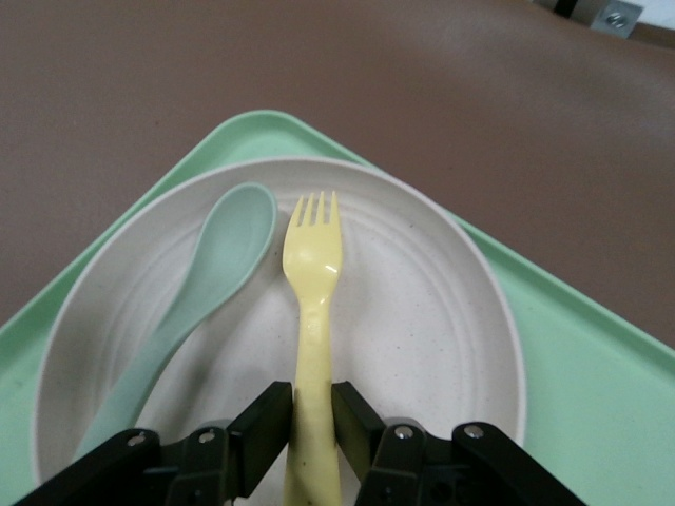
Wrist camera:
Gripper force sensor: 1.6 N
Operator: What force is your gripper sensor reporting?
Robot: 1.6 N
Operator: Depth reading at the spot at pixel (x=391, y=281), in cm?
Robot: about 19.6 cm
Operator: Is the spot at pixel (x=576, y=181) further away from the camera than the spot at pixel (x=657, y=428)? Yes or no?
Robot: yes
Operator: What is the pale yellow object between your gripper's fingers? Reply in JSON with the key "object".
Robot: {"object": "fork"}
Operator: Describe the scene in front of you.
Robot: A round off-white plate sits on a light green tray, which rests on a brown surface. A yellow fork and a grey-green spoon are over the plate, and the black gripper fingers are on either side of the fork's handle.
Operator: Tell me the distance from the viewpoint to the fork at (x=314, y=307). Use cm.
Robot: about 17.3 cm
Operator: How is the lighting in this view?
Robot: The lighting is soft and somewhat dim, but the main objects are still easy to see.
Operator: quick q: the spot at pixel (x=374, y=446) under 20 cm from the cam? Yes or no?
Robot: yes
